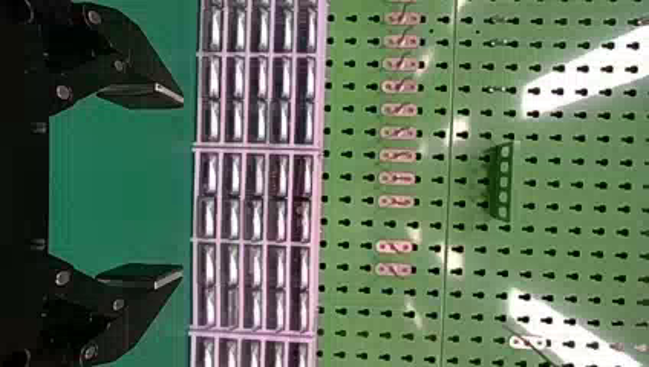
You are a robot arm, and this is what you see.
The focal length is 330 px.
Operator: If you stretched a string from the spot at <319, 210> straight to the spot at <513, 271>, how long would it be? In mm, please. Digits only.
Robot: 443
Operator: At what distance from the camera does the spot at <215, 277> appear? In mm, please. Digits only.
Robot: 587
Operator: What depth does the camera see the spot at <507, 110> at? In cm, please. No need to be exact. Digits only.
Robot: 71
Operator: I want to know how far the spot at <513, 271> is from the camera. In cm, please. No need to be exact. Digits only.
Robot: 71
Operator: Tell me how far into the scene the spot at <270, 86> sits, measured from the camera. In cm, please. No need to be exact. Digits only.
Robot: 58
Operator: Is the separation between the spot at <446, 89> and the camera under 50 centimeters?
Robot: no
